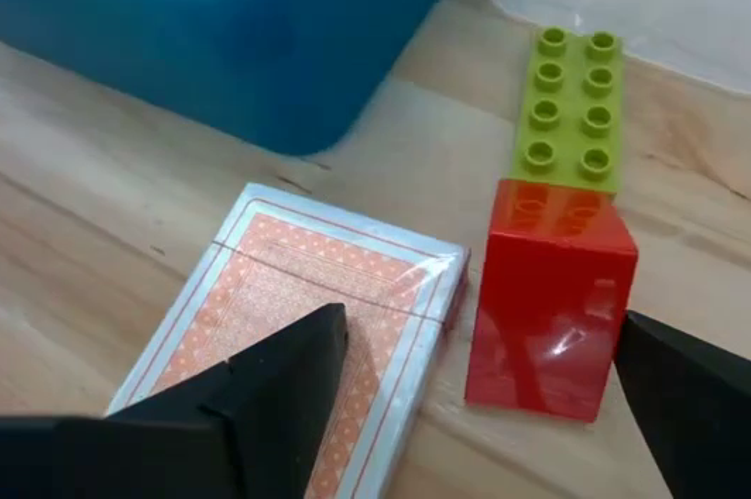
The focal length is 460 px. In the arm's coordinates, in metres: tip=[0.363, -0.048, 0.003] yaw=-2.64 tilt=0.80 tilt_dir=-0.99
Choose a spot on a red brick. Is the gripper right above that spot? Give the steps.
Red brick: pixel (552, 319)
Going straight down, the gripper lands at: (482, 325)
Gap right in the image ~ 0.015 m
Gap up in the image ~ -0.001 m
Image right, in the arm's axes = (cos(yaw), sin(yaw)) = (cos(-2.64), sin(-2.64)) = (-0.877, -0.481)
Image up, in the arm's axes = (-sin(yaw), cos(yaw)) = (0.481, -0.877)
Move = gap right * image right + gap up * image up = 0.015 * (-0.877, -0.481) + (-0.001) * (0.481, -0.877) = (-0.014, -0.006) m
New position = tip + move = (0.363, -0.048) + (-0.014, -0.006) = (0.349, -0.054) m
Distance to move = sqrt((-0.014)**2 + (-0.006)**2) = 0.015 m
Lined up (within 0.02 m)? 0.015 < 0.02, so yes
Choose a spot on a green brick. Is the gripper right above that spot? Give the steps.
Green brick: pixel (569, 107)
Going straight down, the gripper lands at: (482, 325)
Gap right in the image ~ 0.032 m
Gap up in the image ~ 0.076 m
Image right, in the arm's axes = (cos(yaw), sin(yaw)) = (cos(-2.64), sin(-2.64)) = (-0.877, -0.481)
Image up, in the arm's axes = (-sin(yaw), cos(yaw)) = (0.481, -0.877)
Move = gap right * image right + gap up * image up = 0.032 * (-0.877, -0.481) + 0.076 * (0.481, -0.877) = (0.008, -0.082) m
New position = tip + move = (0.363, -0.048) + (0.008, -0.082) = (0.371, -0.130) m
Distance to move = sqrt(0.008**2 + (-0.082)**2) = 0.082 m
Lined up (within 0.02 m)? 0.082 >= 0.02, so no
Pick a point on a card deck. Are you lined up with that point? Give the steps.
Card deck: pixel (284, 281)
Going straight down, the gripper lands at: (482, 325)
Gap right in the image ~ -0.049 m
Gap up in the image ~ 0.012 m
Image right, in the arm's axes = (cos(yaw), sin(yaw)) = (cos(-2.64), sin(-2.64)) = (-0.877, -0.481)
Image up, in the arm's axes = (-sin(yaw), cos(yaw)) = (0.481, -0.877)
Move = gap right * image right + gap up * image up = -0.049 * (-0.877, -0.481) + 0.012 * (0.481, -0.877) = (0.049, 0.013) m
New position = tip + move = (0.363, -0.048) + (0.049, 0.013) = (0.412, -0.035) m
Distance to move = sqrt(0.049**2 + 0.013**2) = 0.051 m
Lined up (within 0.02 m)? 0.051 >= 0.02, so no
